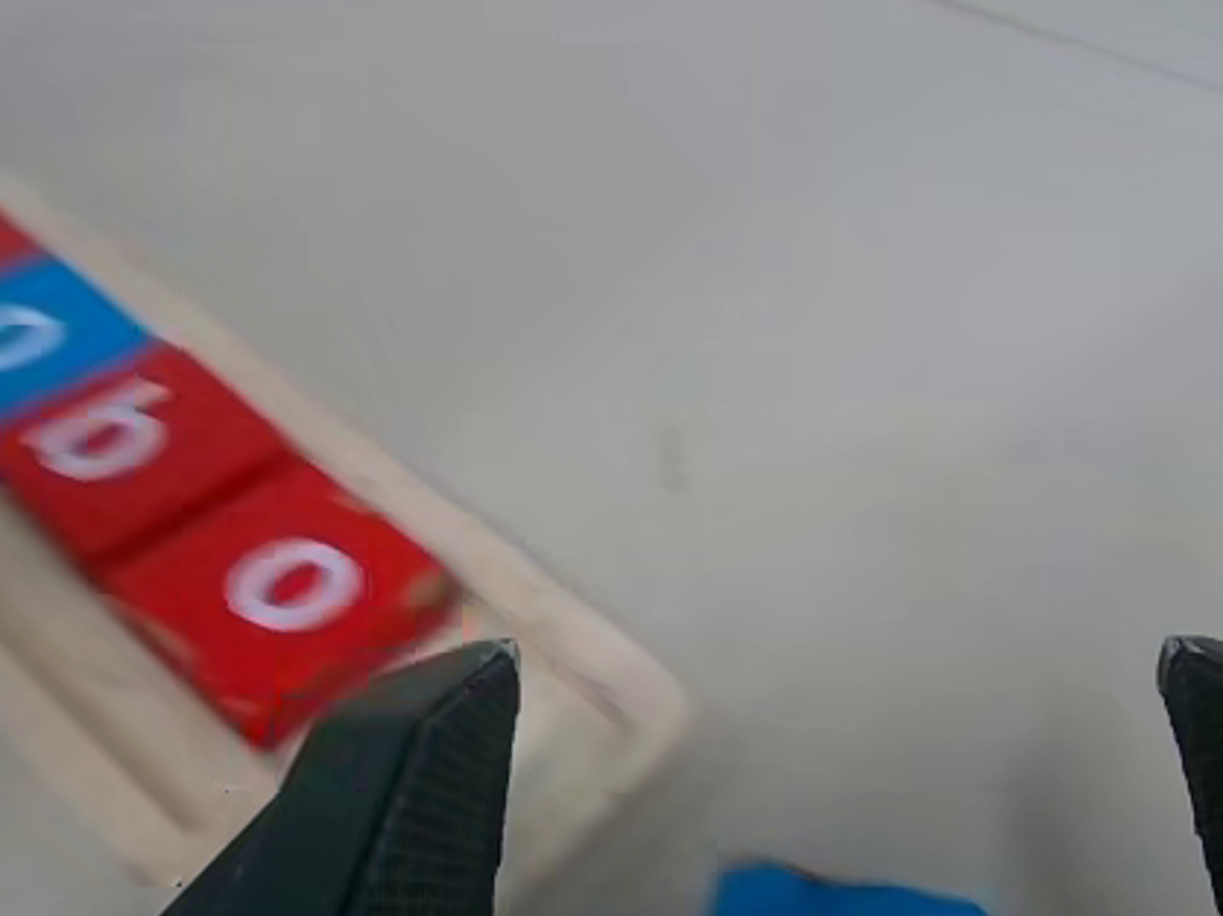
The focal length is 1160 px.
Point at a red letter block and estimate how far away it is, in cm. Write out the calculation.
Position in the image: (291, 589)
Edges: (177, 668), (382, 518)
Size in the image = sqrt((382 - 177)**2 + (668 - 518)**2) = 254 px
Actual size ~ 3.1 cm
Distance from the camera = focal length * actual size / size in the image = 1160 * 3.1 / 254 = 14.2 cm
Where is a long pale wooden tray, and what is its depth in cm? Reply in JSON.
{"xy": [13, 624], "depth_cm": 14.6}
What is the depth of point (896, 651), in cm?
15.2
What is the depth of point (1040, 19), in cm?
28.4
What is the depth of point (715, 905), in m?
0.12
